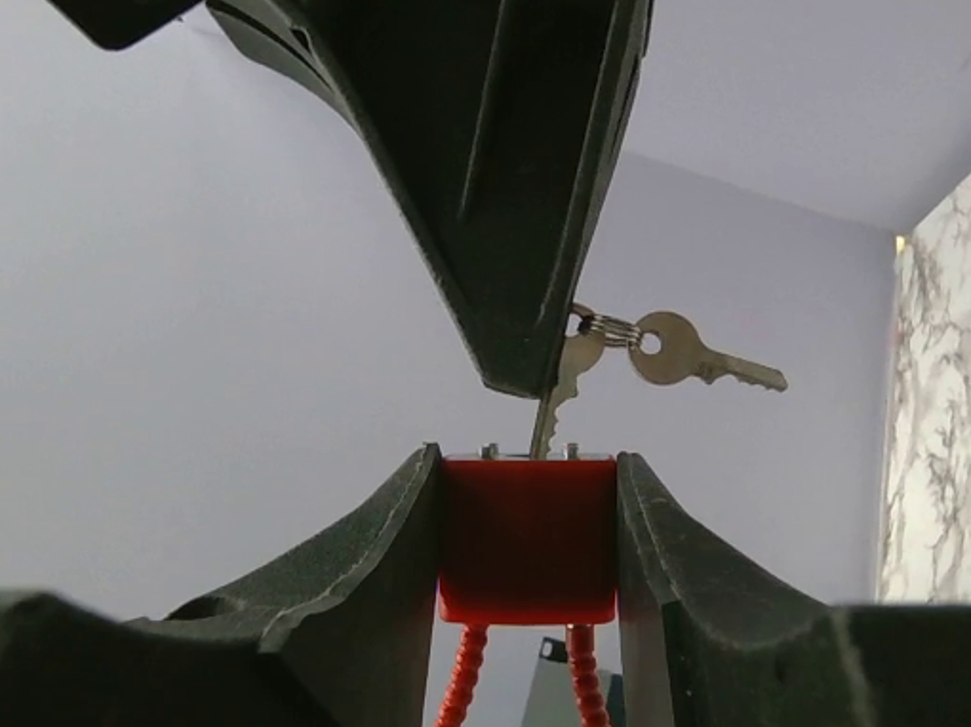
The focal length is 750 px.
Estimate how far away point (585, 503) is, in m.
0.136
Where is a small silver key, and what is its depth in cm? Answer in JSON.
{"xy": [684, 358], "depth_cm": 15.9}
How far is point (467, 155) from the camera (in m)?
0.145
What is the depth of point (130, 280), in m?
0.744
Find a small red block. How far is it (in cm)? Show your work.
Position in the image: (528, 526)
Edge pixels: (528, 461), (528, 625)
Span in the image = 625 - 461 = 164 px
True span: about 3.0 cm
Distance = focal length * true span / span in the image = 750 * 3.0 / 164 = 13.7 cm
